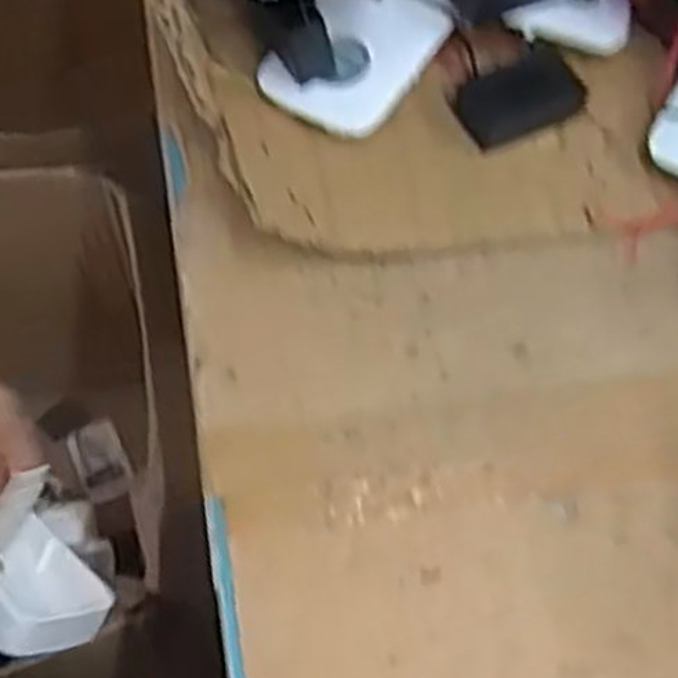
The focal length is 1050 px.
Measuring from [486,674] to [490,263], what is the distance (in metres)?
0.17

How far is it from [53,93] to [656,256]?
3.483ft

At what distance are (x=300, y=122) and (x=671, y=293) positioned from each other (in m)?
0.17

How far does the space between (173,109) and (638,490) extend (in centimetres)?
25.5

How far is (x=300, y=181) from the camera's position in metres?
0.44

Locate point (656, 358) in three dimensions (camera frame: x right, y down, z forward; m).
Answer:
(0.124, 0.008, 0.424)

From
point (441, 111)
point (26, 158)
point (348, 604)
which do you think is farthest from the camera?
point (26, 158)

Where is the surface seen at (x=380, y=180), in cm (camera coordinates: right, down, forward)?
(1.7, -6.6, 44.7)

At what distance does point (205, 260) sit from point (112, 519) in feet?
2.54

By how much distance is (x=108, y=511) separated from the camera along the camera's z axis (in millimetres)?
1153

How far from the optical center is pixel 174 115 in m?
0.47

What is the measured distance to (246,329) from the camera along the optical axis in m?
0.42

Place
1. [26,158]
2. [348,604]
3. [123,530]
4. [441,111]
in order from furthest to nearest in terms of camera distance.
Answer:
[123,530] > [26,158] > [441,111] > [348,604]

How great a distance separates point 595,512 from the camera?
391 millimetres

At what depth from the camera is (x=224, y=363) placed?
1.353 feet

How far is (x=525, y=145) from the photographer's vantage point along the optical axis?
45.9cm

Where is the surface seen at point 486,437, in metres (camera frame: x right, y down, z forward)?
(0.056, 0.038, 0.405)

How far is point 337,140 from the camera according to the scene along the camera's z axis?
452mm

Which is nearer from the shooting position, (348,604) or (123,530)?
(348,604)

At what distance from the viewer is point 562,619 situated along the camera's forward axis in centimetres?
37.0

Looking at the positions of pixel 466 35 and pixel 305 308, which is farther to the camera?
pixel 466 35

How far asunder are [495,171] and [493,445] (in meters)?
0.12
